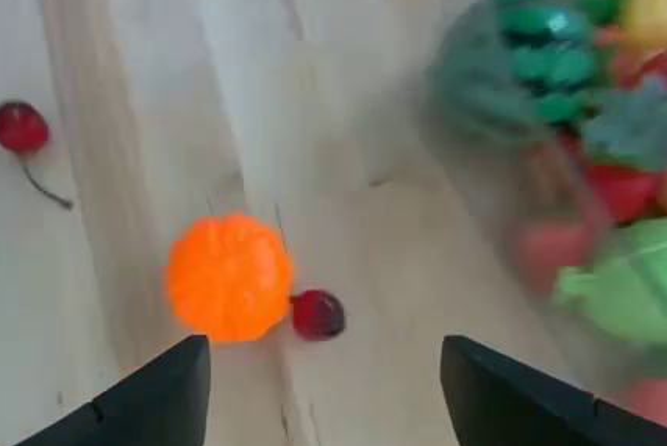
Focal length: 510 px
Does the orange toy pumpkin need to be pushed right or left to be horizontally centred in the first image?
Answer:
right
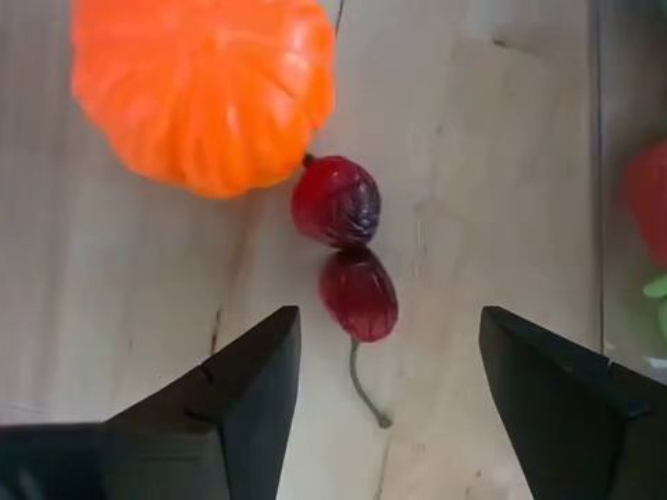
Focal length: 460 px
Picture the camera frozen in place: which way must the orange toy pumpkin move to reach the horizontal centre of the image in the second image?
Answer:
right
